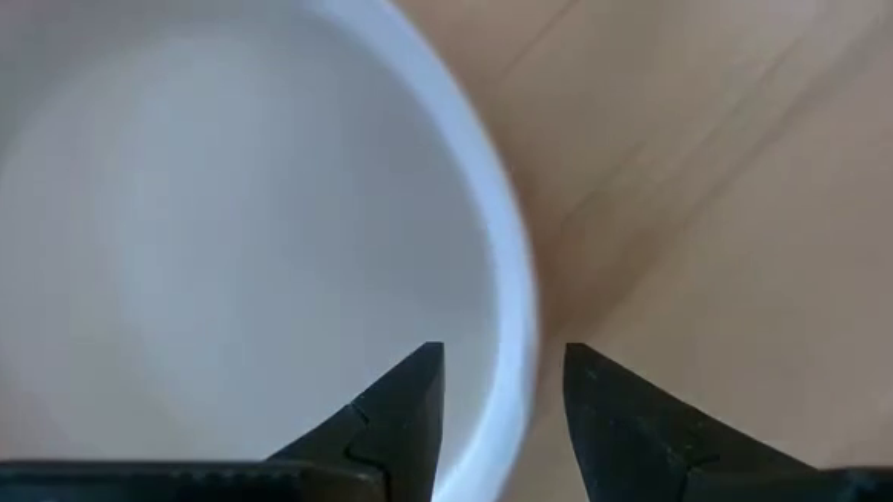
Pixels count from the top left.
pre-approach gripper alignment for the cream plate @ <202, 230> ... Left 7.9 cm, up 2.3 cm.
forward reach from the jaw tips to the cream plate @ <202, 230> ... 2.9 cm.
